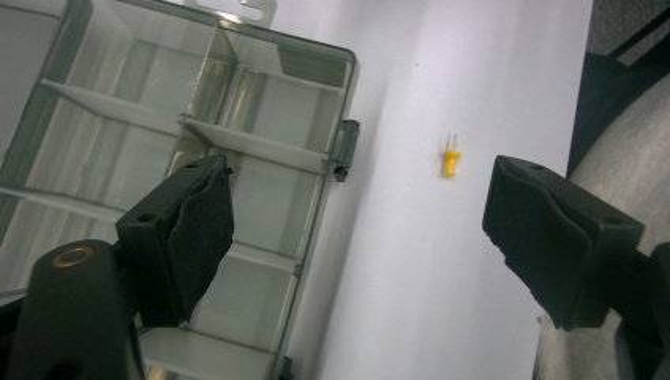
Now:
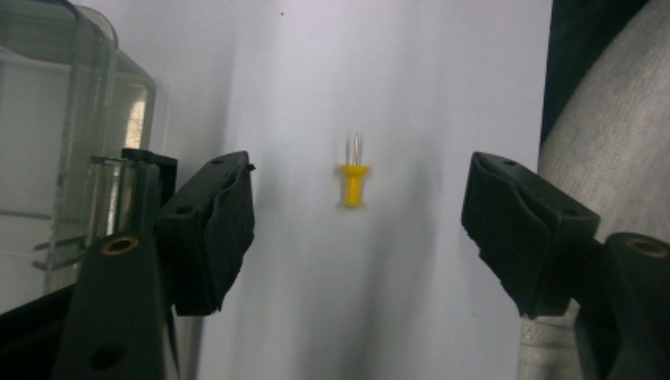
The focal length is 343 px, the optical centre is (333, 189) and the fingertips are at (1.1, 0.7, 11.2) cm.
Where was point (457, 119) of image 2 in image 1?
[515, 131]
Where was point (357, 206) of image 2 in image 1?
[451, 176]
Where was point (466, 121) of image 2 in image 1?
[521, 132]
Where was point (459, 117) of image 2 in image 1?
[516, 130]
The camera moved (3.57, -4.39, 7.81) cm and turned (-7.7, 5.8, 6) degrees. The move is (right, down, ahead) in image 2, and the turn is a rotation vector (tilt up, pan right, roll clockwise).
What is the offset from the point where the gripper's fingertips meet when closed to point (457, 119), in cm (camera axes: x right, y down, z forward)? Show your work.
Match in image 1: (515, 131)
Lens distortion: small
Corrected for the turn = (515, 131) rotated by (7.7, -5.8, -6) degrees = (469, 69)
Shift in y = 69 - 119 = -50 px
Pixels from centre = 69 - 189 = -120 px
Depth = (focal length * move down - pixels from centre * move ahead) / shift = (343 * (-4.39) - (-120) * 7.81) / (-50) = (-1505.77 - (-937.2)) / (-50) = -568.57 / (-50) = 11.4 cm
Right of the camera = (x - centre x) * depth / focal length = (457 - 333) * 11.4 / 343 = 4.1 cm
Down from the camera = (y - centre y) * depth / focal length = (119 - 189) * 11.4 / 343 = -2.3 cm
From the fingertips = (right, down, depth) - fingertips = (4.1, -2.3, 11.4) - (1.1, 0.7, 11.2) = (3.0, -3.0, 0.2) cm
Between the fingers? no
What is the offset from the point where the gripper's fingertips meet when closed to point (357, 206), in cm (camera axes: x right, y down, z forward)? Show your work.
Match in image 1: (451, 176)
Lens distortion: small
Corrected for the turn = (451, 176) rotated by (7.7, -5.8, -6) degrees = (411, 120)
Shift in y = 120 - 206 = -86 px
Pixels from centre = 120 - 189 = -69 px
Depth = (focal length * move down - pixels from centre * move ahead) / shift = (343 * (-4.39) - (-69) * 7.81) / (-86) = (-1505.77 - (-538.89)) / (-86) = -966.88 / (-86) = 11.2 cm
Right of the camera = (x - centre x) * depth / focal length = (357 - 333) * 11.2 / 343 = 0.8 cm
Down from the camera = (y - centre y) * depth / focal length = (206 - 189) * 11.2 / 343 = 0.6 cm
From the fingertips = (right, down, depth) - fingertips = (0.8, 0.6, 11.2) - (1.1, 0.7, 11.2) = (-0.3, -0.1, 0.0) cm
Between the fingers? yes
